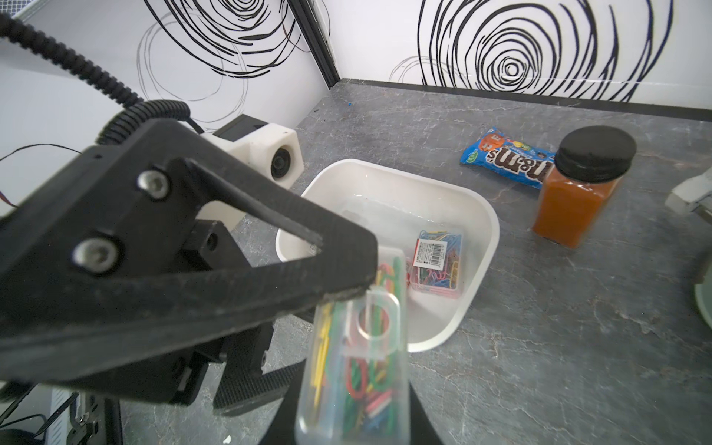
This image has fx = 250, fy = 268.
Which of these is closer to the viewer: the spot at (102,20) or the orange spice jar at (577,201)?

the orange spice jar at (577,201)

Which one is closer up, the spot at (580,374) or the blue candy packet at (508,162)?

the spot at (580,374)

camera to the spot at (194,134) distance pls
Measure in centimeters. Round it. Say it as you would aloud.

eight centimetres

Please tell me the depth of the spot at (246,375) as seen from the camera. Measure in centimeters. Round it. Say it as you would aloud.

twelve centimetres

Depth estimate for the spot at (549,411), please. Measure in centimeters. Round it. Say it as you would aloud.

twenty centimetres

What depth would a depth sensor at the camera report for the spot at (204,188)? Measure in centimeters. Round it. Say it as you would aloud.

eight centimetres

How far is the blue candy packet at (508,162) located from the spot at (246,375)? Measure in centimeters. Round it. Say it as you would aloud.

thirty-three centimetres

